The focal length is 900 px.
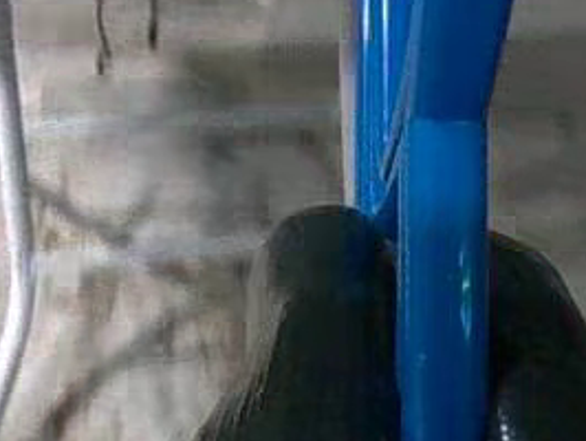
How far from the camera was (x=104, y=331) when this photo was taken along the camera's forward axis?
996 millimetres

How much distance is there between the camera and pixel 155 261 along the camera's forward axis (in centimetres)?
107.7

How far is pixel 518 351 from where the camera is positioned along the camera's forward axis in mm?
65

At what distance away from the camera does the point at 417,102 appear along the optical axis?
0.065 meters

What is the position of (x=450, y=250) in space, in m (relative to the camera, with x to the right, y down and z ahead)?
(0.011, 0.002, 0.063)

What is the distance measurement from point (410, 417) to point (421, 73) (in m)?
0.024

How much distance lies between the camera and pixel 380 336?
0.067m

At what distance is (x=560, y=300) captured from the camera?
71 mm

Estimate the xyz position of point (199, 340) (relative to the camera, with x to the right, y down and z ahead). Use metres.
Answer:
(-0.102, 0.133, 0.994)

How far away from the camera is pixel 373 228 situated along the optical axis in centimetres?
8.0

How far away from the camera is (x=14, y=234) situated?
0.848 m

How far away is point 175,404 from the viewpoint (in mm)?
934

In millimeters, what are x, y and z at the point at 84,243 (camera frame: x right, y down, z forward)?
(-249, 28, 1093)
